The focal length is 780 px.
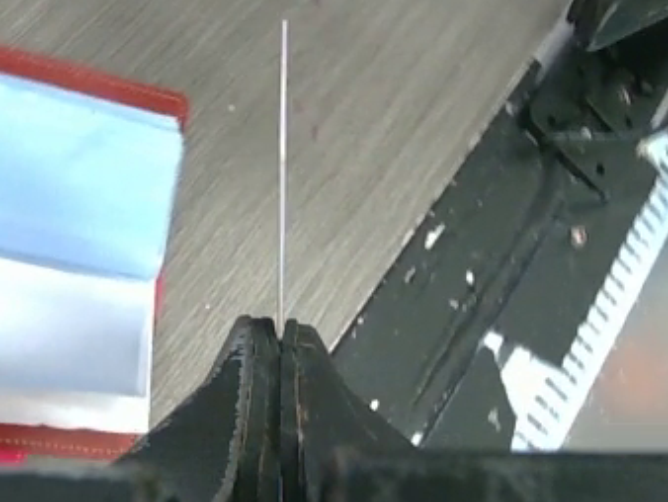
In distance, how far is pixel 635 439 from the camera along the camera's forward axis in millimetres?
423

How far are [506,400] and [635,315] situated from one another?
0.104 m

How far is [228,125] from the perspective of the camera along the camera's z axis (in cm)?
35.4

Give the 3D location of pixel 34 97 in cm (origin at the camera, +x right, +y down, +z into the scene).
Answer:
(-12.2, -6.2, 30.9)

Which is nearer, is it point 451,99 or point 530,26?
point 451,99

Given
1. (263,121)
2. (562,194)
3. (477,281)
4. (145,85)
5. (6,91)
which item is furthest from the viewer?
(562,194)

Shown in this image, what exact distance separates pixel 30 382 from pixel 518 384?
0.234 metres

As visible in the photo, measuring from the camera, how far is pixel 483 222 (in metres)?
0.407

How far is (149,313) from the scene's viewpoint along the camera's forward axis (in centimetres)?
31.6

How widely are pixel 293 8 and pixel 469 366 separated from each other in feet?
0.642

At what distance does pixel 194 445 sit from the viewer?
0.269 ft

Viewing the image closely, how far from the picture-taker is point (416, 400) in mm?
371

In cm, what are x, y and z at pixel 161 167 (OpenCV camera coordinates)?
(-7.4, -3.6, 32.7)

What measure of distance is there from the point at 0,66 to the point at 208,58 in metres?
0.092

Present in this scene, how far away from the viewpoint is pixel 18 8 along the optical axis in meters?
0.321

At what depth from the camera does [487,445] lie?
14.93 inches

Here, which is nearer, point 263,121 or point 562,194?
point 263,121

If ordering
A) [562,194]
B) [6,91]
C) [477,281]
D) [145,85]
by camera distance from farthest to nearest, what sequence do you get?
[562,194], [477,281], [145,85], [6,91]

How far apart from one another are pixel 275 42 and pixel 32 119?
0.124 meters

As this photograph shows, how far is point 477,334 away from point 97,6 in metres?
0.238

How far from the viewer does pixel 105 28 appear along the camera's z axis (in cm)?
33.6

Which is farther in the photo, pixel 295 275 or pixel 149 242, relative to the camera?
pixel 295 275

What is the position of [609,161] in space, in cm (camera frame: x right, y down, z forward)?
(15.5, -5.1, 44.4)
